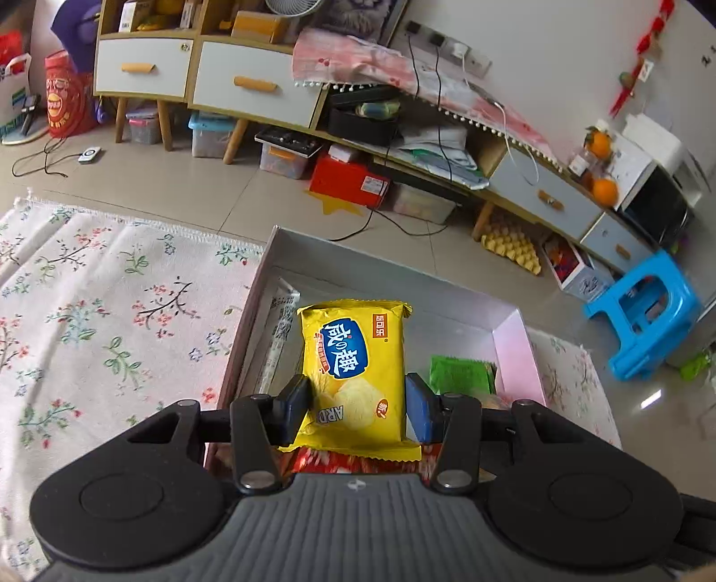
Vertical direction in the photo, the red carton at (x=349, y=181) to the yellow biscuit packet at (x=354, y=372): down.
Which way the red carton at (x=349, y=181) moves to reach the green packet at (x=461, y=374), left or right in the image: right.
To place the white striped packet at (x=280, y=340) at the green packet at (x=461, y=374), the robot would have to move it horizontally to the right in the image.
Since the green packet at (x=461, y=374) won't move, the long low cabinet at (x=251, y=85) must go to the right in the image to meet it.
